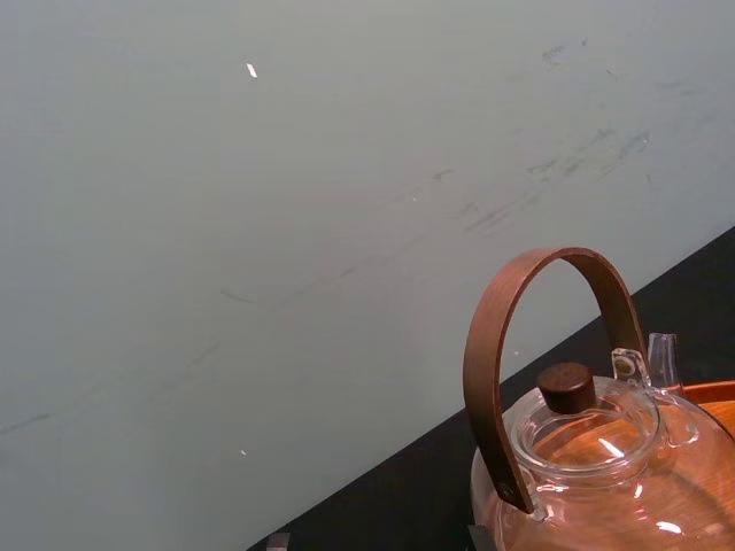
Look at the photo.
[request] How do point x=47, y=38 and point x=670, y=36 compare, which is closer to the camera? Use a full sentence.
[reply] Weighing point x=47, y=38 against point x=670, y=36 for camera distance, the nearer is point x=47, y=38.
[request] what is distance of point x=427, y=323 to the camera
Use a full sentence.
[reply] Relative to the camera, point x=427, y=323 sits at a depth of 43.1cm.
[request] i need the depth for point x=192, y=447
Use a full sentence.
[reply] The z-distance from the camera to point x=192, y=447 is 40.0cm.
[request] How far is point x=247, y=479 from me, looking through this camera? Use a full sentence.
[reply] The estimated depth of point x=247, y=479 from the camera is 41.9cm.
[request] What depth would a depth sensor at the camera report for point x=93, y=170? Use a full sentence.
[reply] In camera coordinates, point x=93, y=170 has a depth of 34.2cm.
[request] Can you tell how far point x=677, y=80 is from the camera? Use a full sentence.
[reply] Point x=677, y=80 has a depth from the camera of 46.0cm.
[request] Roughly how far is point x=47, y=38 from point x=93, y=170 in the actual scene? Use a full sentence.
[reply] The vector from point x=47, y=38 to point x=93, y=170 has a length of 9.4cm.
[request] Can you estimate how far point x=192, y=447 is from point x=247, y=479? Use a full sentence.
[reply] From point x=247, y=479 to point x=192, y=447 it is 6.0cm.
